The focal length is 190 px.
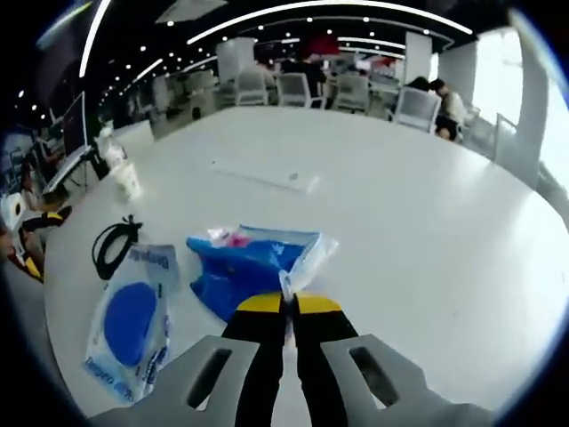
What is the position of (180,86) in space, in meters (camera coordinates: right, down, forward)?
(-2.892, -3.304, 3.633)

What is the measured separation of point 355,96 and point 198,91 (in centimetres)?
390.0

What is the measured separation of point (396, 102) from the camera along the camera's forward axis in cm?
132.9

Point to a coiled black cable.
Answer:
(112, 248)

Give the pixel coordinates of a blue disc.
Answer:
(127, 318)

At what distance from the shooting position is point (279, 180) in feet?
1.064

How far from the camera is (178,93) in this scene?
370.6 centimetres

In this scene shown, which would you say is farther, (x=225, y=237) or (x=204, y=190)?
(x=204, y=190)

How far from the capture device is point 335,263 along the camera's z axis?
0.641 ft

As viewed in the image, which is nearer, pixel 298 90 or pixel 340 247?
pixel 340 247

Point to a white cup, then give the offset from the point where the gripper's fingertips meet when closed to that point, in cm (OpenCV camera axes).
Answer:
[128,181], offset (-34.4, -11.6, 15.8)

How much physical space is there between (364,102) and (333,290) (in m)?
2.758

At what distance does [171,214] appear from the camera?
273 millimetres

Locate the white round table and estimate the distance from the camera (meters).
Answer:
[418,222], 0.229 meters

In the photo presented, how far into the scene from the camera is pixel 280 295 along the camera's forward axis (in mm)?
99

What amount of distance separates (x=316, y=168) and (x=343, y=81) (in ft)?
8.518

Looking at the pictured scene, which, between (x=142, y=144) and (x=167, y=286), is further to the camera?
(x=142, y=144)

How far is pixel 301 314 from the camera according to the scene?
0.082 m

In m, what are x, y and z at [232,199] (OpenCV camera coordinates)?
(-0.088, -0.017, 0.291)

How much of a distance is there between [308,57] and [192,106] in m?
3.491

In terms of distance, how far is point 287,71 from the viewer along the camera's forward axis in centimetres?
185.7

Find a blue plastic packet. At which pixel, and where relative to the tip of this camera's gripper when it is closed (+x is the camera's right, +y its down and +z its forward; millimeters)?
[244, 266], offset (-43, -14, 6)
